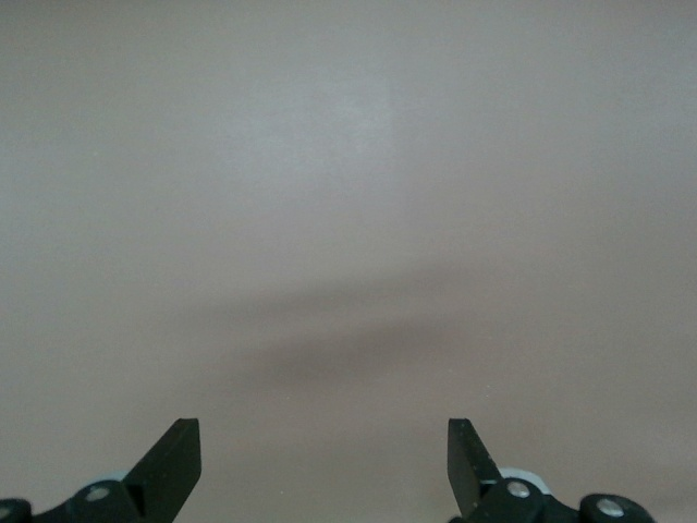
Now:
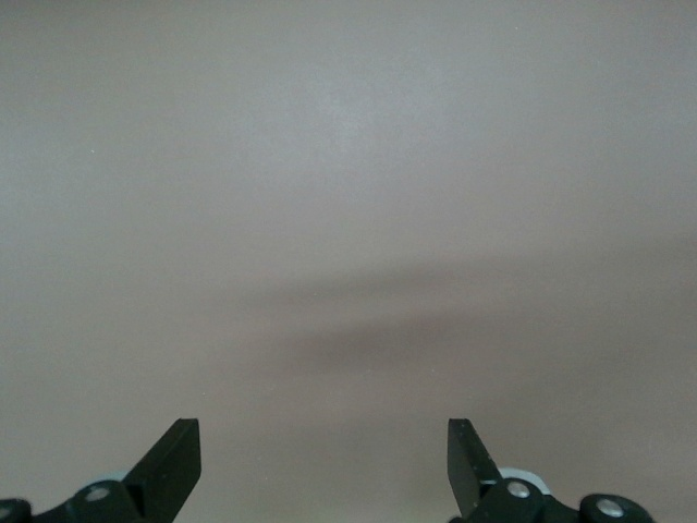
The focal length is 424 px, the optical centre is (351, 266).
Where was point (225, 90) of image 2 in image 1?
[239, 91]
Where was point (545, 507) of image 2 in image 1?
on the gripper
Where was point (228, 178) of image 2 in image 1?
[241, 180]
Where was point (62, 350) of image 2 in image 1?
[59, 367]
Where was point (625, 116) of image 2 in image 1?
[629, 117]
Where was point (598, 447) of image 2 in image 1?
[610, 440]
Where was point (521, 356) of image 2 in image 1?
[536, 354]
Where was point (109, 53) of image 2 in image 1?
[114, 52]
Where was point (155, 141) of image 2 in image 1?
[163, 142]
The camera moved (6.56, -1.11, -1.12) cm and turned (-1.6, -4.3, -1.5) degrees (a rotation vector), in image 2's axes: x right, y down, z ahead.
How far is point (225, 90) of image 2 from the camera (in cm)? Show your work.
In image 1: (239, 91)
Lens distortion: small
With the camera's turn undone = (239, 91) rotated by (1.6, 4.3, 1.5) degrees = (276, 78)
Shift in x = 276 - 225 = 51 px
Pixels from centre = 276 - 351 = -75 px
Depth = (focal length · move right - pixels from centre · move ahead) / shift = (424 · 6.56 - (-75) · (-1.12)) / 51 = (2781.44 - 84) / 51 = 2697.44 / 51 = 52.9 cm
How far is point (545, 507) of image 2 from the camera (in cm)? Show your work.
In image 1: it moves with the camera, so can't triangulate
Depth ≈ 9.9 cm
